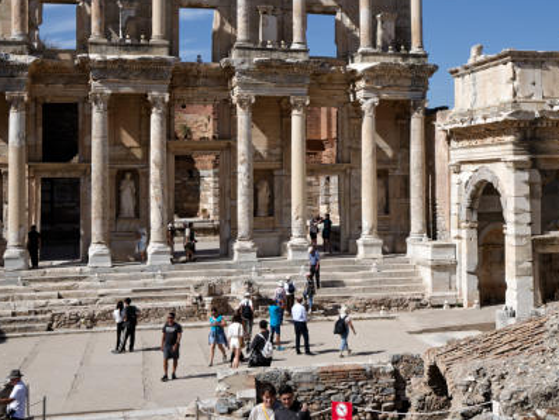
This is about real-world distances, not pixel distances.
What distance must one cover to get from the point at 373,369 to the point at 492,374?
6.16 ft

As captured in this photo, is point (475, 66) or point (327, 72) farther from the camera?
point (327, 72)

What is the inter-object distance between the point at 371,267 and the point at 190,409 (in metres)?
13.4

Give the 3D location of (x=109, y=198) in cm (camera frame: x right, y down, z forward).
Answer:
(-526, -40, 2758)

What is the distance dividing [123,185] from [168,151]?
70.2 inches

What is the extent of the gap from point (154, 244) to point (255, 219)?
4189 mm

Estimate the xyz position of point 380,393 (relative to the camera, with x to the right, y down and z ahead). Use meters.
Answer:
(1.63, 2.93, 14.05)

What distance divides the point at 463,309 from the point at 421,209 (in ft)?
13.9

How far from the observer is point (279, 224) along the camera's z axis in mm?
29244

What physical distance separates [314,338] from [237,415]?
8.54 meters

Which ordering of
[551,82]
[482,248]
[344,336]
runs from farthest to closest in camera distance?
[482,248] → [551,82] → [344,336]

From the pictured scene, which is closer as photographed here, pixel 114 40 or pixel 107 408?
pixel 107 408

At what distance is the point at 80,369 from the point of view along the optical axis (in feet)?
59.0

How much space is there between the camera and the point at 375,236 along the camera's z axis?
2804 centimetres

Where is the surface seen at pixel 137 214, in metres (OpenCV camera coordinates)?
(-4.57, 0.13, 28.67)

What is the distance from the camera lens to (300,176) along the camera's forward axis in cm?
2770

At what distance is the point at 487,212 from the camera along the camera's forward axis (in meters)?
26.0

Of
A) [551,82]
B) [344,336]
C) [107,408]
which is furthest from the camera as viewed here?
[551,82]

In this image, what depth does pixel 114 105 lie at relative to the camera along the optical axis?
92.5 feet

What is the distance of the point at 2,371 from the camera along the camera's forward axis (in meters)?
18.0

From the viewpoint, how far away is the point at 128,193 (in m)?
28.5

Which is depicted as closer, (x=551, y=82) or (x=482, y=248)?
(x=551, y=82)

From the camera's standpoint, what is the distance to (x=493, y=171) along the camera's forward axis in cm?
2286
